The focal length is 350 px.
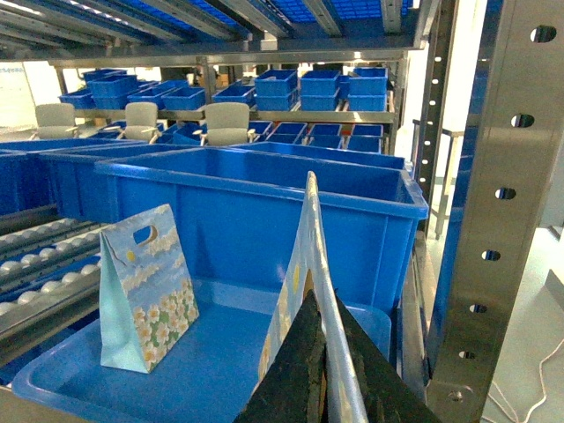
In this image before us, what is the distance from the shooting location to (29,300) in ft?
1.717

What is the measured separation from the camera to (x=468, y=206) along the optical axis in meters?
0.253

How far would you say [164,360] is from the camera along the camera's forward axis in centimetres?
38.5

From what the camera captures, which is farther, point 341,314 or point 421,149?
point 421,149

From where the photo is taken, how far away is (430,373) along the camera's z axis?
33.4 centimetres

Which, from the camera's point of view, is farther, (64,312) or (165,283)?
(64,312)

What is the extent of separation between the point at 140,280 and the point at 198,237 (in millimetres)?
152

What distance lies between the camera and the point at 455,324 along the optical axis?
11.62 inches

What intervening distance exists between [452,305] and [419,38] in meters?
0.730

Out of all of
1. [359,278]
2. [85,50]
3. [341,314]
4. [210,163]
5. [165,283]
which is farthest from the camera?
[85,50]

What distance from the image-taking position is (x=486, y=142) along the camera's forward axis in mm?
232

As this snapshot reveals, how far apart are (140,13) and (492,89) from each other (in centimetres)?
90.6

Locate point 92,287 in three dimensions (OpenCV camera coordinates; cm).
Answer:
(-28.9, 10.2, 51.8)

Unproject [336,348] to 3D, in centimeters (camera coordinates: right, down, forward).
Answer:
(1.0, 2.8, 7.5)

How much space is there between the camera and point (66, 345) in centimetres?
36.1

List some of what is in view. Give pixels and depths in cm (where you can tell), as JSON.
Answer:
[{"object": "flower gift bag", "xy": [304, 234]}, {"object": "blue tray", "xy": [211, 370], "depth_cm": 37.4}]

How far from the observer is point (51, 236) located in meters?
0.845

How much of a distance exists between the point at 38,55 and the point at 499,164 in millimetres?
1513
